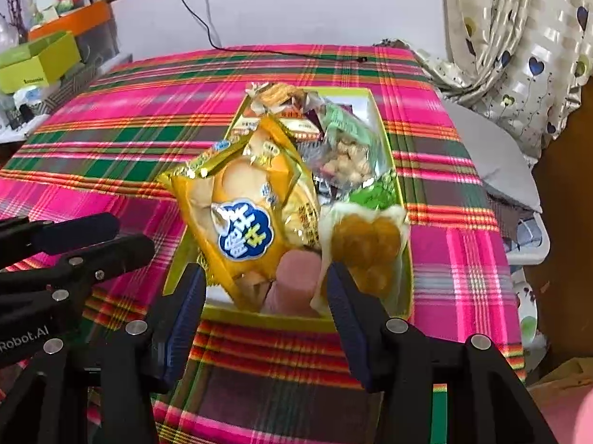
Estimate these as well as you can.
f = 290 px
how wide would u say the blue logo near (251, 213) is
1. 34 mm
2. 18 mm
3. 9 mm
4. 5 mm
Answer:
1. 34 mm
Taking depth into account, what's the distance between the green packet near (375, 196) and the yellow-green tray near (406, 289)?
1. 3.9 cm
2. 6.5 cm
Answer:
2. 6.5 cm
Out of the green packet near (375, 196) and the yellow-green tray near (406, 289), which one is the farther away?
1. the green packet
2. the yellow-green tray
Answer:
1. the green packet
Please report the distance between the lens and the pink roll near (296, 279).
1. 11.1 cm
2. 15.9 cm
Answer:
2. 15.9 cm
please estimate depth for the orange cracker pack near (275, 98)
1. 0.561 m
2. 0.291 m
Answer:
2. 0.291 m
